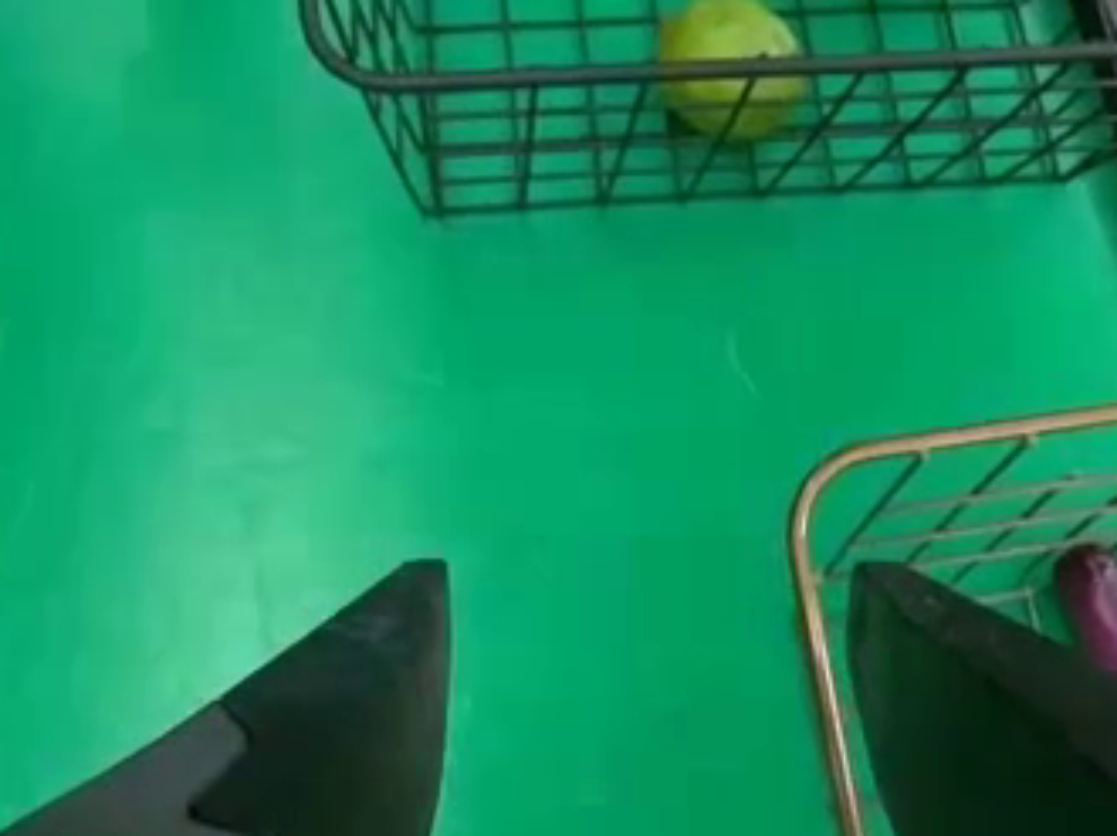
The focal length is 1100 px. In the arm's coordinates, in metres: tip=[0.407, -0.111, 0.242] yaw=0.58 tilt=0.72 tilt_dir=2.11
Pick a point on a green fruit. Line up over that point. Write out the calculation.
Green fruit: at (726, 28)
Where the gripper would land: (581, 775)
Gap right in the picture ≈ 0.045 m
Gap up in the picture ≈ 0.233 m
Picture right, in the arm's axes = (cos(yaw), sin(yaw)) = (cos(0.58), sin(0.58)) = (0.836, 0.548)
Picture up, in the arm's axes = (-sin(yaw), cos(yaw)) = (-0.548, 0.836)
Move = gap right × picture right + gap up × picture up = 0.045 × (0.836, 0.548) + 0.233 × (-0.548, 0.836) = (-0.090, 0.219) m
Target = tip + move = (0.407, -0.111) + (-0.090, 0.219) = (0.317, 0.108) m
Distance to move = √((-0.090)² + 0.219²) = 0.237 m
Already lined up (within 0.02 m)? 0.237 ≥ 0.02, so no
